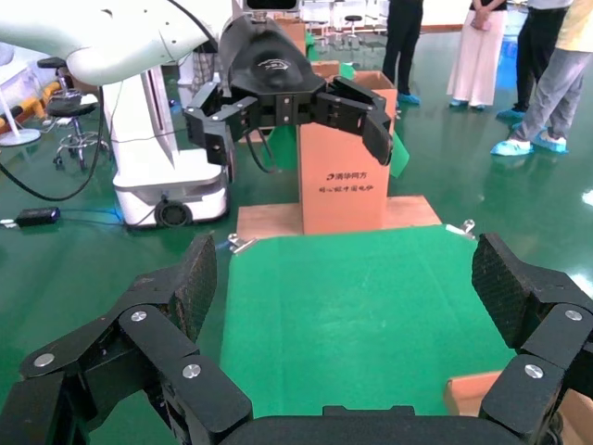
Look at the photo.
which is nearer, the spot at pixel column 348, row 31 or the tall carton located at column 343, row 171
Return JSON.
=> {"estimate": "tall carton located at column 343, row 171"}
distance from the tall carton located at column 343, row 171 to the spot at pixel column 97, row 304 (cm)? Round it. Return JSON.
=> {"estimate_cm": 128}
Can you measure the spot at pixel column 402, row 335 to the spot at pixel column 406, row 304 (cm)? Round it. Return JSON.
=> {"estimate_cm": 8}
If I'm looking through this camera, how far away is the spot at pixel column 97, row 304 (cm)? Round it. Return JSON.
=> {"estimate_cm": 191}
